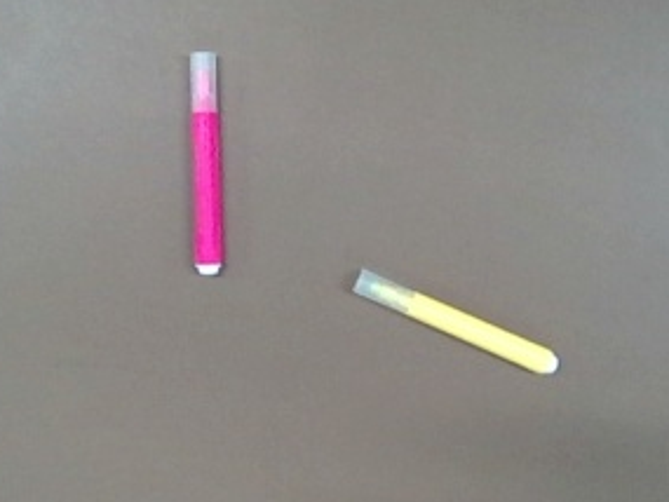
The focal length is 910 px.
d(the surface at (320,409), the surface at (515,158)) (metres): 0.20
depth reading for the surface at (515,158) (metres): 0.56
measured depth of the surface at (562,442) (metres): 0.58
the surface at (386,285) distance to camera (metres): 0.56
